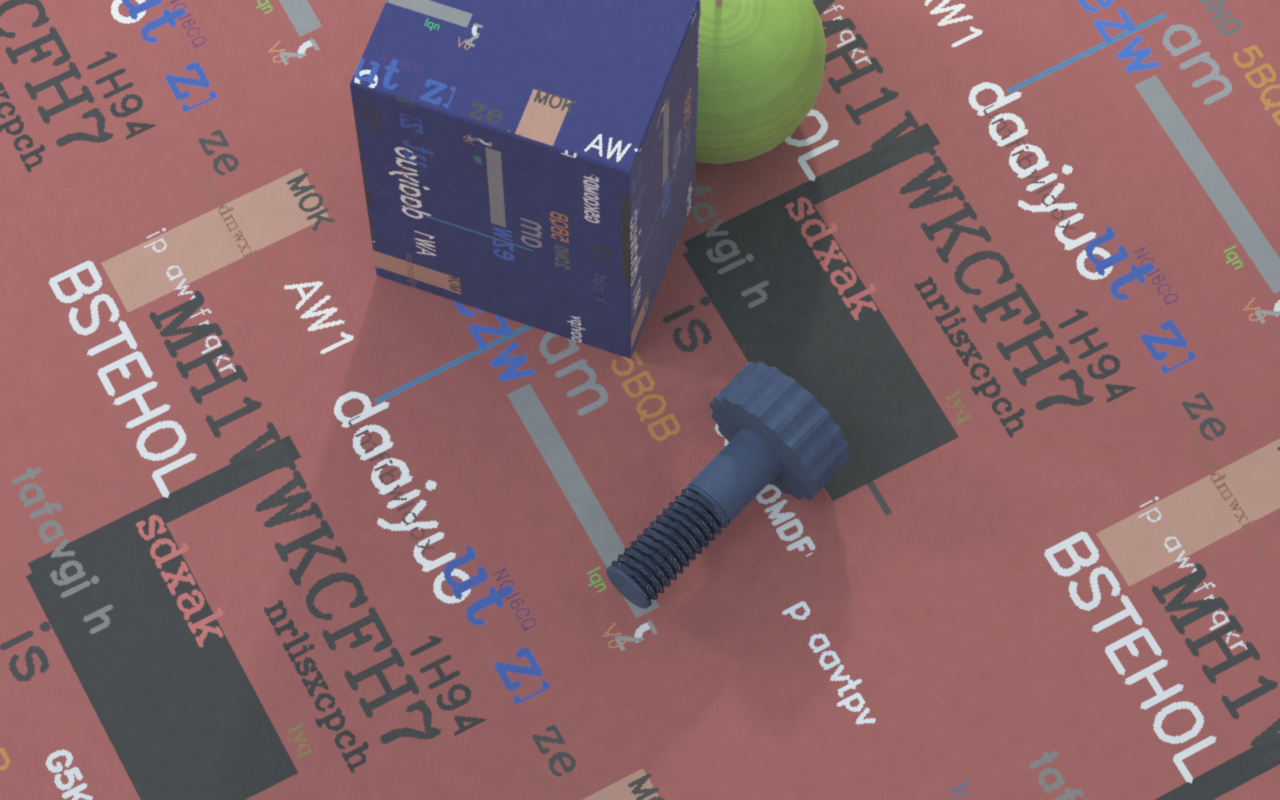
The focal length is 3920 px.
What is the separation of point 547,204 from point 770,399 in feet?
0.338

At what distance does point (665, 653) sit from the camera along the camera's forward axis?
4.363 ft

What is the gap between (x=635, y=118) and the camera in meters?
1.249

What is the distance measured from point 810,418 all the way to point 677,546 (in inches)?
2.44

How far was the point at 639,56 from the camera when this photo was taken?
125.8 cm

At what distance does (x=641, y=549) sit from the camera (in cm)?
131.3

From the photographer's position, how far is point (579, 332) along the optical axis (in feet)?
4.488

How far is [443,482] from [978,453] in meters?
0.186

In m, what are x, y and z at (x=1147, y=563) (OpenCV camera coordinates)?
(0.174, 0.056, 1.343)

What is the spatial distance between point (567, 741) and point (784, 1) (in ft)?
0.874

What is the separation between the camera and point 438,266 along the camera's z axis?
1.360 metres

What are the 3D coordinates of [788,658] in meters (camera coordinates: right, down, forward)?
(0.050, 0.088, 1.329)

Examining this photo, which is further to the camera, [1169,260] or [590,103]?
[1169,260]

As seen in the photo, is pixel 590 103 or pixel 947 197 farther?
pixel 947 197

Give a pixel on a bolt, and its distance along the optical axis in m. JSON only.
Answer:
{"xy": [753, 458], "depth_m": 1.323}

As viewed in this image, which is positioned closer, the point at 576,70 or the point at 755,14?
the point at 576,70

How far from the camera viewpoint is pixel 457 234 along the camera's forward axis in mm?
1330

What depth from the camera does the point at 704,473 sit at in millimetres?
1323
